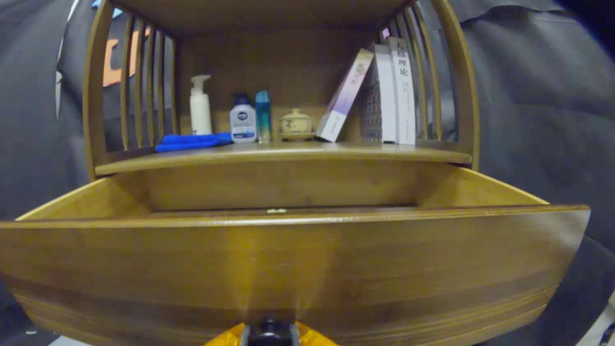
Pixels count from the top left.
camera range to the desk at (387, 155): 13.0 inches
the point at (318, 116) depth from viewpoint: 26.7 inches
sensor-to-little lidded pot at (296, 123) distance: 23.5 inches
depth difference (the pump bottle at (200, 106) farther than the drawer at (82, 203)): 12.8 inches
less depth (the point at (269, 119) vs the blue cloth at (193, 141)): The blue cloth at (193, 141)
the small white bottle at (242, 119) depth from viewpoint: 24.5 inches
